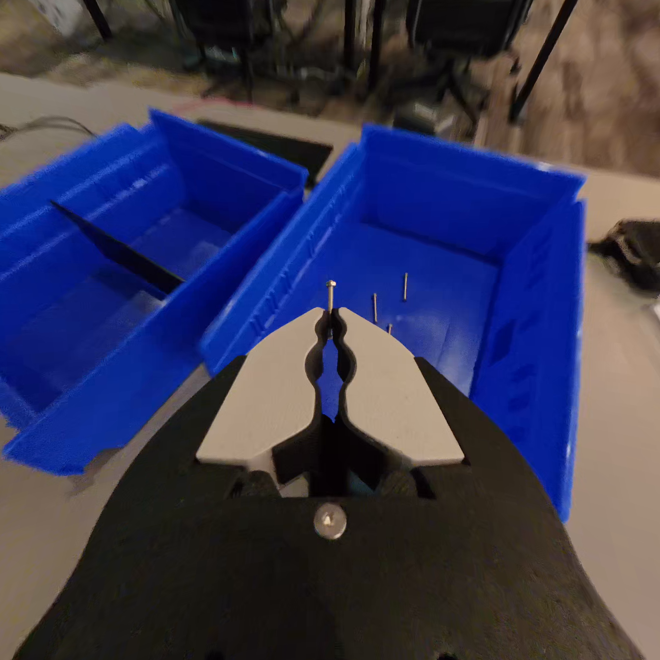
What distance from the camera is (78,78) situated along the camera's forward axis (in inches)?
83.57

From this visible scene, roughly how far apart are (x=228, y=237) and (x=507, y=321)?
32.6 centimetres

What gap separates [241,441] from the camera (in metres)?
0.068

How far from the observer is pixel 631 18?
2.583 m

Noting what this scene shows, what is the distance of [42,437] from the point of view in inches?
6.22

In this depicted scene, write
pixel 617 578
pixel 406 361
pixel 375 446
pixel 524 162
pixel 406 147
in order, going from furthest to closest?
1. pixel 406 147
2. pixel 524 162
3. pixel 617 578
4. pixel 406 361
5. pixel 375 446

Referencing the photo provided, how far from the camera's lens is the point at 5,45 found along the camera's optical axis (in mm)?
2418

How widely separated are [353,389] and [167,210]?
1.308 feet

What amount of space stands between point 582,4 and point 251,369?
16.305 ft

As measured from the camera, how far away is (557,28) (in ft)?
5.030

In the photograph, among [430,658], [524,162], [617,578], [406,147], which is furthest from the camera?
[406,147]

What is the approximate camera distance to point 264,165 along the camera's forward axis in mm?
270

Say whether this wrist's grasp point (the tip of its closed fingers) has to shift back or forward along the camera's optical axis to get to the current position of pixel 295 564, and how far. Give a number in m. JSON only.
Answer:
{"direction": "back", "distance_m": 0.100}

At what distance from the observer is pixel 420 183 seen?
302 mm

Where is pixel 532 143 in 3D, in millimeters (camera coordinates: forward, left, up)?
(1658, -1211, 1117)

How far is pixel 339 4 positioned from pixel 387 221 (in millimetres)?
4075

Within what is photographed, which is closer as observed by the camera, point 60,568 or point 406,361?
point 406,361

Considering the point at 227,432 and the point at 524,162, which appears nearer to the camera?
the point at 227,432

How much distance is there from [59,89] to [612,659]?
0.998 meters

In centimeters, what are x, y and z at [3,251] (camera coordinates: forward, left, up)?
(25.4, 30.0, 7.2)

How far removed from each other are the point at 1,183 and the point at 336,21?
3.563 metres

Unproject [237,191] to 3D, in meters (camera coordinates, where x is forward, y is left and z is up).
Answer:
(0.320, 0.107, 0.159)

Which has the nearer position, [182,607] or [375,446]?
[182,607]

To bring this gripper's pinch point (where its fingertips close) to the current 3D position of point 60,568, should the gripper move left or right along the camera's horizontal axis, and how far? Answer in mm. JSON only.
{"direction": "left", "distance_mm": 196}

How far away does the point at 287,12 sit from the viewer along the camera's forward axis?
8.973 ft

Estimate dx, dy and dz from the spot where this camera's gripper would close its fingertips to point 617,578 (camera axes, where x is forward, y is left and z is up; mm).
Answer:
(50, -203, -183)

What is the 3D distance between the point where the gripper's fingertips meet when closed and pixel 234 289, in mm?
138
